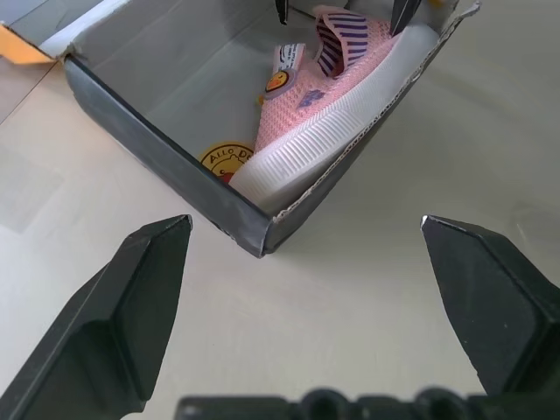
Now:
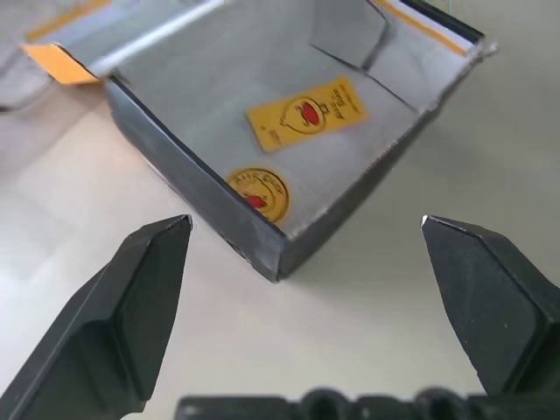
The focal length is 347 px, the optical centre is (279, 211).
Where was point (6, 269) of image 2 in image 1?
out of view
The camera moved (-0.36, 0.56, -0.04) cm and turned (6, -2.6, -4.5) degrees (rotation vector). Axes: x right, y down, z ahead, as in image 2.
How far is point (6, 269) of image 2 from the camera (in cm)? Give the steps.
In image 1: out of view, so can't triangulate
Depth ≈ 19.6 cm
